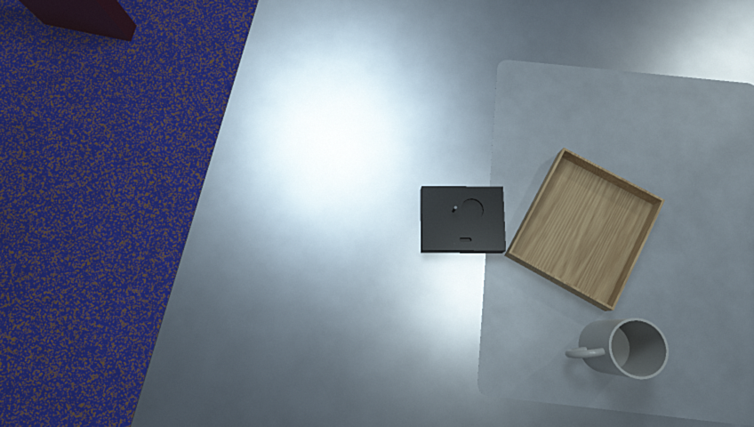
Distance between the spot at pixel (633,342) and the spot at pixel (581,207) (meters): 0.202 meters
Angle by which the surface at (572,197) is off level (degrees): 0°
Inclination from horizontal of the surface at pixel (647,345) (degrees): 90°
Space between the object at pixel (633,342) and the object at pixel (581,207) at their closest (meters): 0.013 meters
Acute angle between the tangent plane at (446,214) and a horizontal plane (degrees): 1°
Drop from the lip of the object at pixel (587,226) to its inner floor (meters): 0.026 meters
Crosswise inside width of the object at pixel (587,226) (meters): 0.156 meters
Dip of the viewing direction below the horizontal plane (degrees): 77°
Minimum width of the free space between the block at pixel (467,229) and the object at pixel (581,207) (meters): 0.004 meters
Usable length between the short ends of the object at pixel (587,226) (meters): 0.176 meters
